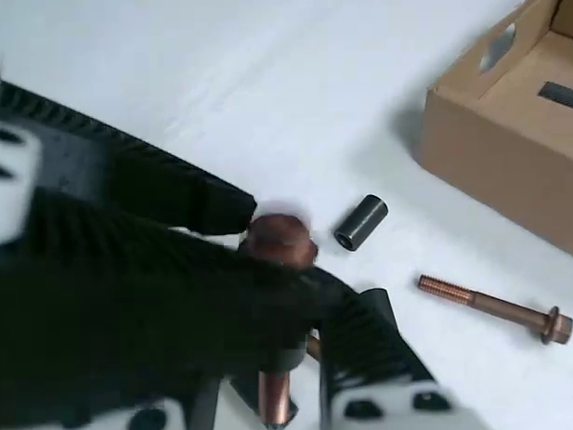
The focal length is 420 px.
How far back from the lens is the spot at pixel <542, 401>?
approx. 0.198 m
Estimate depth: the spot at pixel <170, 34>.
approx. 0.408 m
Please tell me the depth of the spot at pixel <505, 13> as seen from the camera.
approx. 0.370 m
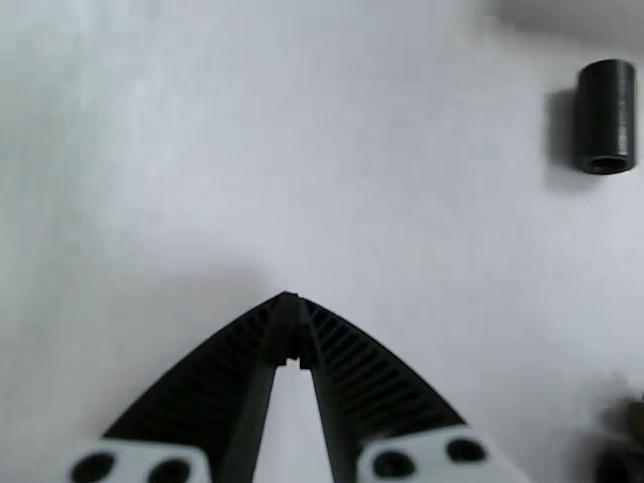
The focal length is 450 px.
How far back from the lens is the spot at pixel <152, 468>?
approx. 0.071 m
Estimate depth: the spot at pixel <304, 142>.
approx. 0.163 m
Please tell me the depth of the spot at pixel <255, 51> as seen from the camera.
approx. 0.171 m
